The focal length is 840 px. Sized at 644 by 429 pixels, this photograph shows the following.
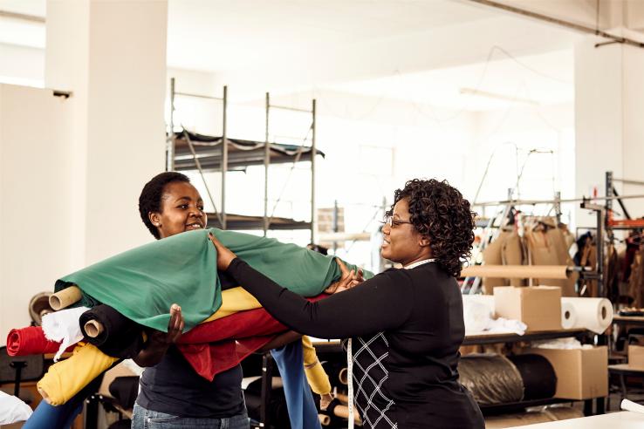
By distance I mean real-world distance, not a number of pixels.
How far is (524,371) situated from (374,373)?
3385 mm

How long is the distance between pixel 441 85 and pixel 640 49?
16.2 ft

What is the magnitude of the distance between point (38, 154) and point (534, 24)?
222 inches

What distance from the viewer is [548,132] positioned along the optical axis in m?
15.2

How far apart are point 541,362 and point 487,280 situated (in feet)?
7.86

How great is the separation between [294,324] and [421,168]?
543 inches

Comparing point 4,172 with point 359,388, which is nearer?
point 359,388

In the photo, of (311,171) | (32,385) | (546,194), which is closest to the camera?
(32,385)

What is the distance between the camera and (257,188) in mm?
13273

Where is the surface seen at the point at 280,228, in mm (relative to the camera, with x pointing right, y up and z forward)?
(-378, -131, 7645)

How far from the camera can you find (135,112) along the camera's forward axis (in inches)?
219

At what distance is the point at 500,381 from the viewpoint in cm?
494

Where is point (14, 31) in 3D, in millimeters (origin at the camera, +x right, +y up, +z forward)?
(-3722, 2212, 10141)

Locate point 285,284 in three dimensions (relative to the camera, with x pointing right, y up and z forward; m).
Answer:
(-0.10, -0.19, 2.23)

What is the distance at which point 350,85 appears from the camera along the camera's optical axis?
534 inches

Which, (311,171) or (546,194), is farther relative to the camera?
(546,194)

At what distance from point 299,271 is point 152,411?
1.72 feet

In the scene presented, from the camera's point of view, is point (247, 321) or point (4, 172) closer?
point (247, 321)

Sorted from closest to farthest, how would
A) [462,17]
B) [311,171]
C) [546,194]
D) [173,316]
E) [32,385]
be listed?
[173,316], [32,385], [311,171], [462,17], [546,194]

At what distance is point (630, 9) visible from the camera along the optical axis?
8.87m

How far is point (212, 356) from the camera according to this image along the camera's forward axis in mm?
2125

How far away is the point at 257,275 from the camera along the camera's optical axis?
1951 millimetres

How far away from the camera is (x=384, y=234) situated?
2066 millimetres
